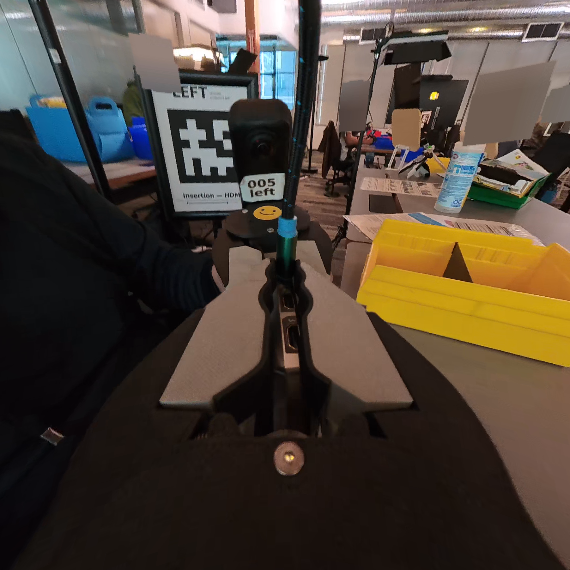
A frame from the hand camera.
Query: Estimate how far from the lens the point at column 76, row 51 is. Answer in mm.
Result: 3146 mm
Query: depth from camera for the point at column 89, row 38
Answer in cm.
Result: 322.5 cm
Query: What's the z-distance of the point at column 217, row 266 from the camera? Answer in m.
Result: 0.185 m
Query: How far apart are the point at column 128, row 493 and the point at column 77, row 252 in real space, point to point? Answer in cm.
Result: 35.2 cm
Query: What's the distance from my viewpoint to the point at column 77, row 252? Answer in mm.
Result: 309 mm
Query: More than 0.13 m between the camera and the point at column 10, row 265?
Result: yes
